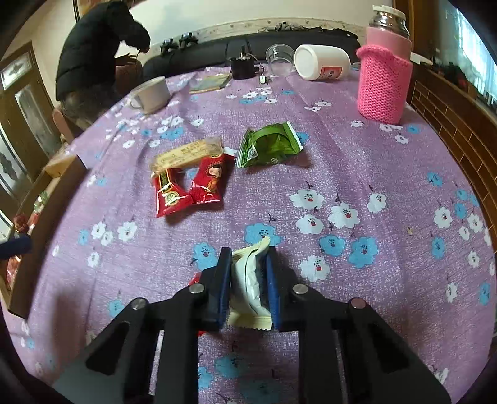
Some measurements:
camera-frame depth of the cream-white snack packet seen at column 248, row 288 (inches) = 3.9
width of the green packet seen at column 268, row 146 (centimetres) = 3.8
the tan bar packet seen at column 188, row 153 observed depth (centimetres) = 20.2
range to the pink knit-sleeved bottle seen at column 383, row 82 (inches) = 6.3
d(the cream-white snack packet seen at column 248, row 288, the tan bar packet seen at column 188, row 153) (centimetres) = 16.1
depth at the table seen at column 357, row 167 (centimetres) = 16.1
